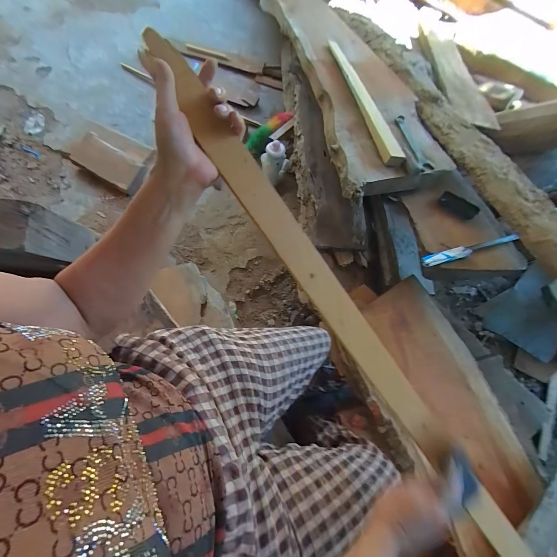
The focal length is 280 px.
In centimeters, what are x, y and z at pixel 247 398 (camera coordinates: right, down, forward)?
(-4.7, 18.2, 42.1)

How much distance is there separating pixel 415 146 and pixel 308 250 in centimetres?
76.3

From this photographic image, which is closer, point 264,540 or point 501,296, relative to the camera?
point 264,540

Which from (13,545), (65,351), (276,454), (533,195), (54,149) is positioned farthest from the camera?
(54,149)

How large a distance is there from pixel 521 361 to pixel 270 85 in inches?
75.44

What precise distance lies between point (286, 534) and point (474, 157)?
103.8cm

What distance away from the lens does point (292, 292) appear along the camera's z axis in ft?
3.850

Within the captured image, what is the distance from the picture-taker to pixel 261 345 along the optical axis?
49.9cm

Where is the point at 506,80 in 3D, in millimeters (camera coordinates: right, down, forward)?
(1187, -1033, 1437)

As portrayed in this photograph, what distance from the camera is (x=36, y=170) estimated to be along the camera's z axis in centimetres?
139.5

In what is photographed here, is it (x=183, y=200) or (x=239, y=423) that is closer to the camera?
(x=183, y=200)

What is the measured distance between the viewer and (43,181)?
4.423 ft

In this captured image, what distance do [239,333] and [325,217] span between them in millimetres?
668

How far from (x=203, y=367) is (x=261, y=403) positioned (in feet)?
0.367

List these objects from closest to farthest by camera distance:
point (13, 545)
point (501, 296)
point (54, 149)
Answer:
point (13, 545), point (501, 296), point (54, 149)

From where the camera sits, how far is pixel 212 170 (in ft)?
1.030

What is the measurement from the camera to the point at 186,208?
314mm

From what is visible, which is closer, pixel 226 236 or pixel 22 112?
pixel 226 236

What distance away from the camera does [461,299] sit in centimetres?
121.7

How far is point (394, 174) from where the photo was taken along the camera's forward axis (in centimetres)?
78.5

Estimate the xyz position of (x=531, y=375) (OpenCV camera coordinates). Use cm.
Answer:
(101.1, 38.6, 110.2)

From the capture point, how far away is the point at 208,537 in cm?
24.0

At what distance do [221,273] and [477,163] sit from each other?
0.980 m
